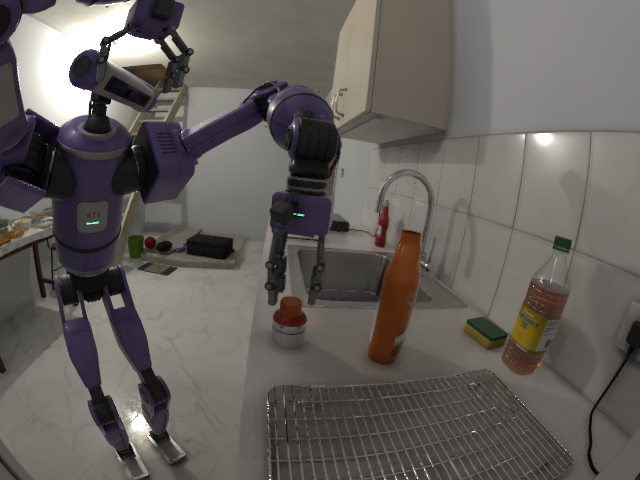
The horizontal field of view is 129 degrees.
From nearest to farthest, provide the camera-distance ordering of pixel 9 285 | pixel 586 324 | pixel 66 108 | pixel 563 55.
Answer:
1. pixel 586 324
2. pixel 563 55
3. pixel 9 285
4. pixel 66 108

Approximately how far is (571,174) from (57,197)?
1.14 metres

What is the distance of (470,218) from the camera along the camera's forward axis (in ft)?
2.61

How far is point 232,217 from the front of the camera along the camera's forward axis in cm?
442.5

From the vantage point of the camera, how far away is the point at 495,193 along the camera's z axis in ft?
2.24

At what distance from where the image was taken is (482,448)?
9.99 inches

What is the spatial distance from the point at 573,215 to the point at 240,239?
420.4cm

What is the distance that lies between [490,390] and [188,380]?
1581mm

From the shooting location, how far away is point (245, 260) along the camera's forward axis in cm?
360.7

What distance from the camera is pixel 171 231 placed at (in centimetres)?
398.5

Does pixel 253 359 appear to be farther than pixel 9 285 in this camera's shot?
No

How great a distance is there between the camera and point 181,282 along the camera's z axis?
2666mm

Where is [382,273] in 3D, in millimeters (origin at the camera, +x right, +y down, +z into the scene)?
(262, 141, 1167)

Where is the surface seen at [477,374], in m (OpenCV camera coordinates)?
(0.295, 0.252, 0.434)

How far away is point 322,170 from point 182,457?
1303mm

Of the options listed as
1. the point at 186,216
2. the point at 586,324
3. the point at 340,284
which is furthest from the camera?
the point at 186,216

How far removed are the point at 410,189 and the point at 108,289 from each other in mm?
1280

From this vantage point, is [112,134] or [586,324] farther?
[112,134]

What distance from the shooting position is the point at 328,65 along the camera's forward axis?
2.73 meters

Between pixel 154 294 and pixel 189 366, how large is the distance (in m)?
1.11

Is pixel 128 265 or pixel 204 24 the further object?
pixel 128 265

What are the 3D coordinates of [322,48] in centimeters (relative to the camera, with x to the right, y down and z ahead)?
(2.4, -182.8, 228.8)

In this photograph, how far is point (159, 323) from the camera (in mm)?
1896
